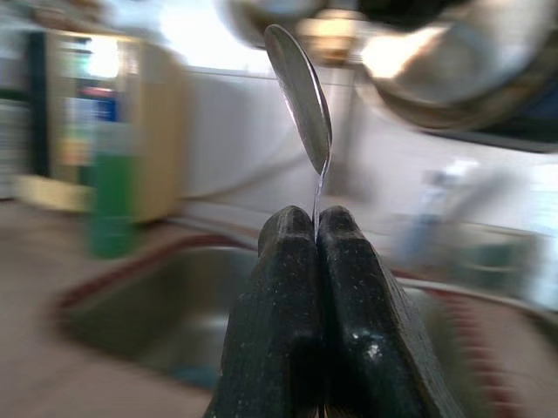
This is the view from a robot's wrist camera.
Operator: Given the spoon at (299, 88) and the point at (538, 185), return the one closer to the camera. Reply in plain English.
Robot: That would be the spoon at (299, 88).
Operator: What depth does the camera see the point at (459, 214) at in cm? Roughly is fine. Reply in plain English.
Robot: Approximately 56 centimetres.
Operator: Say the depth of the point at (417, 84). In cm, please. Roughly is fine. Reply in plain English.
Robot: I'd say 49 centimetres.
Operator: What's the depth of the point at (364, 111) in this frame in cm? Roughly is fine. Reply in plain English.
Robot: Estimated at 58 centimetres.
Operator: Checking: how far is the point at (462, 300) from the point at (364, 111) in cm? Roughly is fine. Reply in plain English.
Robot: They're about 32 centimetres apart.
